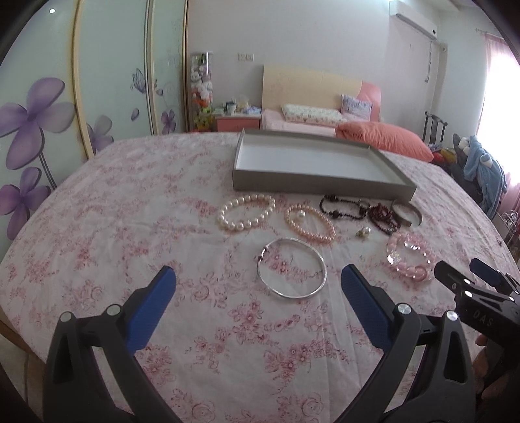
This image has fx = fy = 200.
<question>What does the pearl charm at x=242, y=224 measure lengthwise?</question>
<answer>approximately 7.8cm</answer>
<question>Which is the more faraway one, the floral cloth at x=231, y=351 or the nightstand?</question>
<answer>the nightstand</answer>
